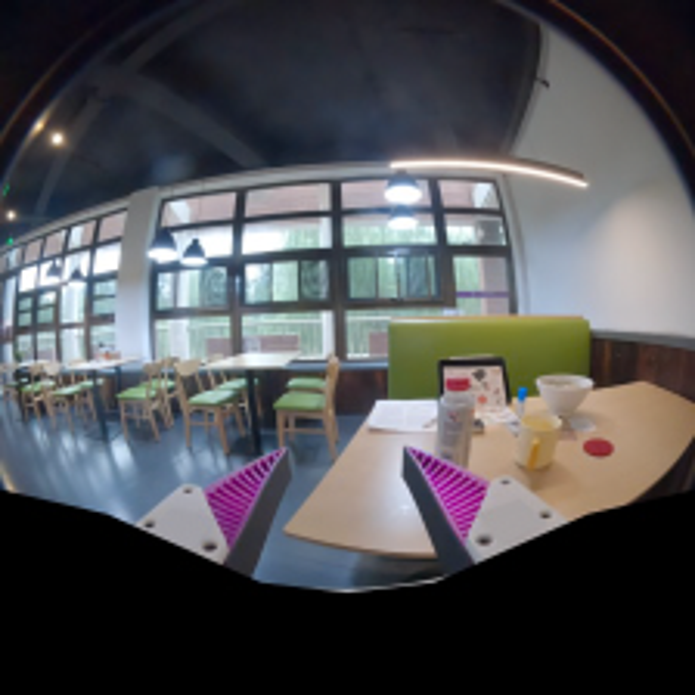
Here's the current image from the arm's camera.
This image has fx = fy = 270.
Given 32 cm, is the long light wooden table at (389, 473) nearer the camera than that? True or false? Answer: False.
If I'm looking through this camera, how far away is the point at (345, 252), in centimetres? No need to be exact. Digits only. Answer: 323
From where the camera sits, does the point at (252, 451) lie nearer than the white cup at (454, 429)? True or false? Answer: False.
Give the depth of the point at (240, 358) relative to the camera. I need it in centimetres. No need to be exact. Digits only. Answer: 250
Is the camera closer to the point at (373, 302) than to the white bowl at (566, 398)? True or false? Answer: False.
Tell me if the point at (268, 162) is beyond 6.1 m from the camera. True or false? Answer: False.
